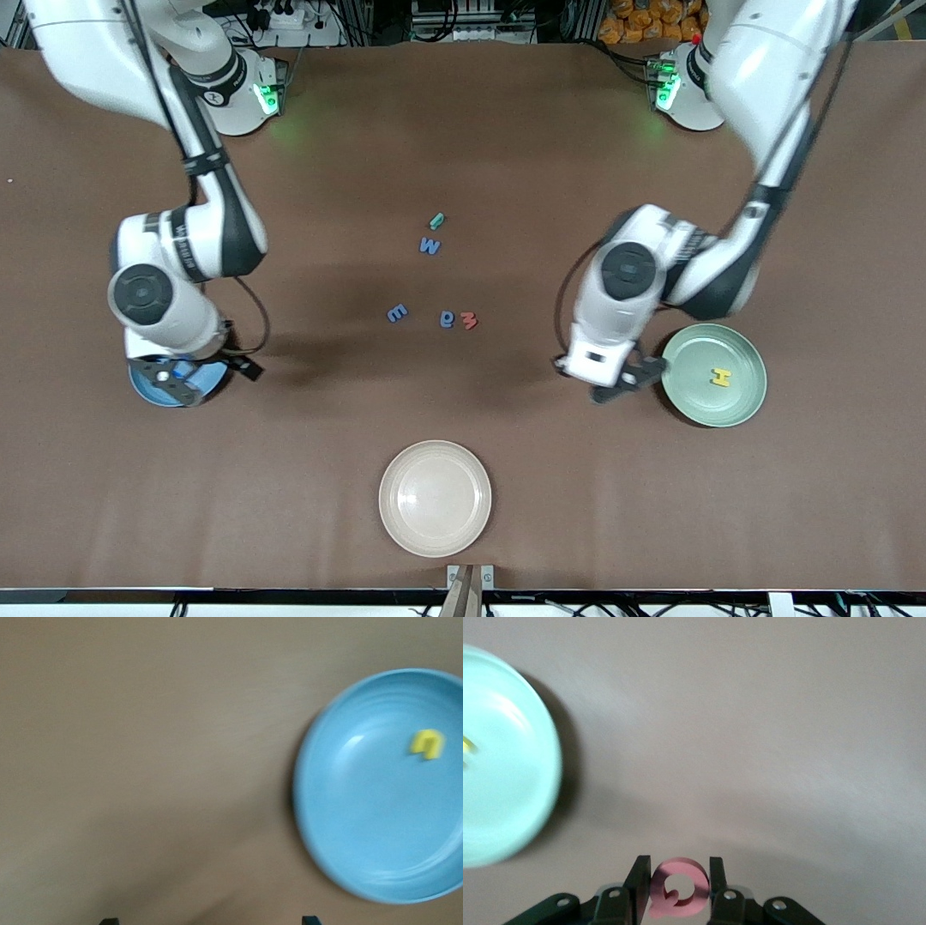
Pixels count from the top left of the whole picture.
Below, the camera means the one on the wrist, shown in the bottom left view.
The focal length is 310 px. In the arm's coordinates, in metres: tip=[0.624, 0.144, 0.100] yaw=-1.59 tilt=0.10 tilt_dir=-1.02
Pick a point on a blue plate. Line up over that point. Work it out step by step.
Blue plate: pixel (374, 824)
Spot straight below the gripper: (208, 870)
Gap right in the image: about 0.149 m
Gap up in the image: about 0.037 m
Image right, in the arm's axes = (cos(yaw), sin(yaw)) = (cos(-1.59), sin(-1.59)) = (-0.019, -1.000)
Image up, in the arm's axes = (-sin(yaw), cos(yaw)) = (1.000, -0.019)
Move = gap right * image right + gap up * image up = 0.149 * (-0.019, -1.000) + 0.037 * (1.000, -0.019) = (0.034, -0.150) m
Goal = tip + move = (0.624, 0.144) + (0.034, -0.150) = (0.658, -0.006) m
Distance to move = sqrt(0.034^2 + (-0.150)^2) = 0.154 m
Already lined up (within 0.02 m)? 0.154 >= 0.02, so no
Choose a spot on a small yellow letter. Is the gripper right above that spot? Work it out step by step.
Small yellow letter: pixel (427, 743)
Spot straight below the gripper: (208, 870)
Gap right in the image: about 0.196 m
Gap up in the image: about 0.108 m
Image right, in the arm's axes = (cos(yaw), sin(yaw)) = (cos(-1.59), sin(-1.59)) = (-0.019, -1.000)
Image up, in the arm's axes = (-sin(yaw), cos(yaw)) = (1.000, -0.019)
Move = gap right * image right + gap up * image up = 0.196 * (-0.019, -1.000) + 0.108 * (1.000, -0.019) = (0.104, -0.198) m
Goal = tip + move = (0.624, 0.144) + (0.104, -0.198) = (0.728, -0.054) m
Distance to move = sqrt(0.104^2 + (-0.198)^2) = 0.224 m
Lined up (within 0.02 m)? 0.224 >= 0.02, so no
